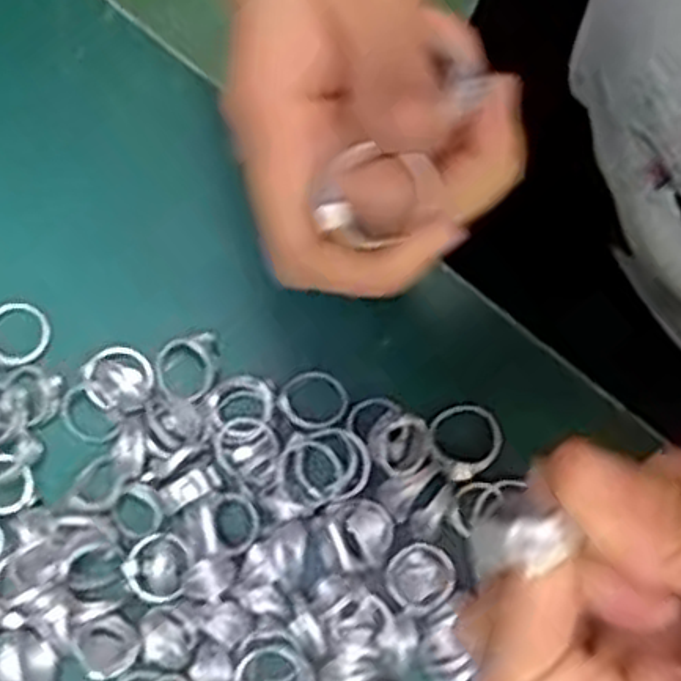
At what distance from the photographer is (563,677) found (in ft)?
0.583

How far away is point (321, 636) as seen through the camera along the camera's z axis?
0.343 meters

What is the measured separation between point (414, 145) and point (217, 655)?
19.7cm

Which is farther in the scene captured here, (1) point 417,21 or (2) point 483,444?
(2) point 483,444

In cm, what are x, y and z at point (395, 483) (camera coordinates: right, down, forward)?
(1.9, 5.1, 36.0)

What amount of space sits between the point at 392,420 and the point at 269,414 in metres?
0.044

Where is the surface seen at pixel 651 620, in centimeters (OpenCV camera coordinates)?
(5.8, 5.2, 18.9)

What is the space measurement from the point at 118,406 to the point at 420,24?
0.183 metres

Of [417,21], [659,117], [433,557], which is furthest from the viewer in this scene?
[433,557]

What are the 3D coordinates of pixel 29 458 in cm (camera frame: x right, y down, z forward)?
(-11.1, 4.2, 36.2)

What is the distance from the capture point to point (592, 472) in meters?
0.181

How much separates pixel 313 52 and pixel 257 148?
0.024 m

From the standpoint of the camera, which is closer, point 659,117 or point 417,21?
point 417,21

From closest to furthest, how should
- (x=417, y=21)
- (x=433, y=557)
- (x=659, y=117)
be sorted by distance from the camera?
(x=417, y=21), (x=659, y=117), (x=433, y=557)

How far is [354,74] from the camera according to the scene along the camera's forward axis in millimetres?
236

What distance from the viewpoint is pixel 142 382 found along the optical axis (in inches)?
14.61

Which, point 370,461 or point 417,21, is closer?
point 417,21

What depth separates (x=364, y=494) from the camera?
357 millimetres

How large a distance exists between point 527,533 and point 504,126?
0.113m

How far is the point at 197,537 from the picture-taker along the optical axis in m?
0.363

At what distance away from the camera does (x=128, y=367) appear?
1.231 feet

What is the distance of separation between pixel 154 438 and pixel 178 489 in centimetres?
2.4

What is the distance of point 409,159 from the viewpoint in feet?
0.797
